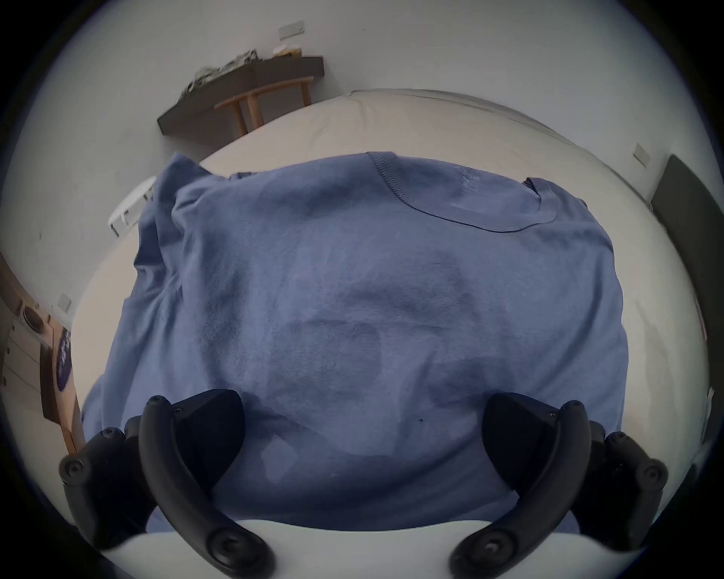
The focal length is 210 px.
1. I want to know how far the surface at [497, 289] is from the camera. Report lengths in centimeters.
Roughly 10.8 centimeters.
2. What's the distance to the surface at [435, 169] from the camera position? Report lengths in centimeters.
Roughly 14.2 centimeters.
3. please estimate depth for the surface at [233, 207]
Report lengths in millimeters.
Roughly 131 millimeters.
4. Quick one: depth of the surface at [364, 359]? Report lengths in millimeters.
Roughly 99 millimeters.
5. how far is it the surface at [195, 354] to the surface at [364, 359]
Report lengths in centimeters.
Roughly 9.9 centimeters.
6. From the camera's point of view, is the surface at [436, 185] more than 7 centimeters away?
Yes.
